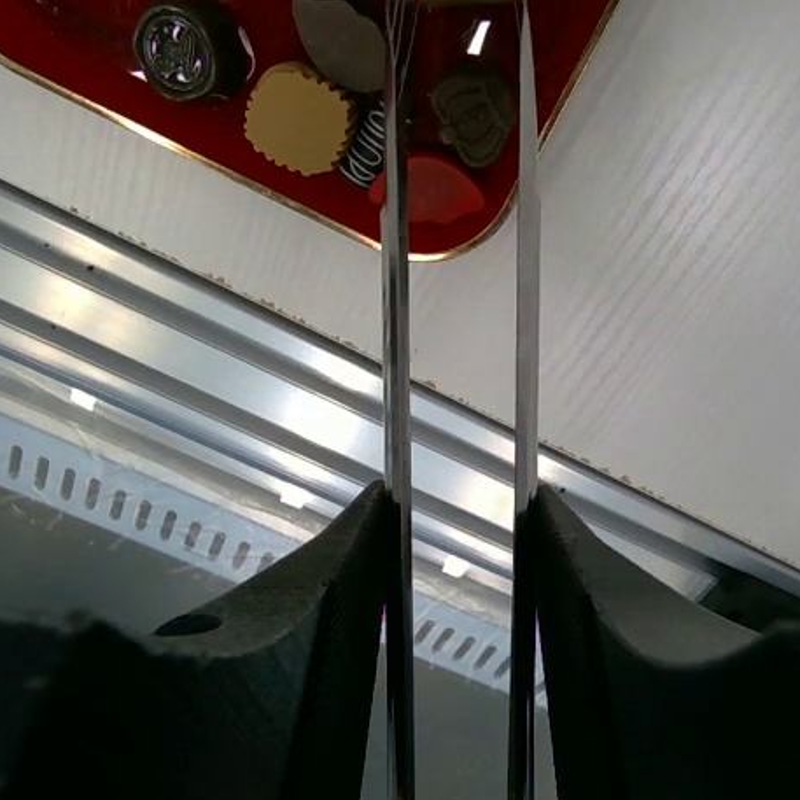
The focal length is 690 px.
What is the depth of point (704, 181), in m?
0.21
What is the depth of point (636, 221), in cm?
21.6
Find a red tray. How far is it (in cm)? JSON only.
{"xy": [69, 42], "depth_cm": 19.4}
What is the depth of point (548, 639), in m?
0.12
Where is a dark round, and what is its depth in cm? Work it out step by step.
Location: (188, 49)
Endpoints: (137, 56), (241, 42)
Size in the image = sqrt((241 - 137)^2 + (56 - 42)^2) = 105 px
True size ≈ 2.8 cm
Depth = focal length * true size / size in the image = 690 * 2.8 / 105 = 18.4 cm
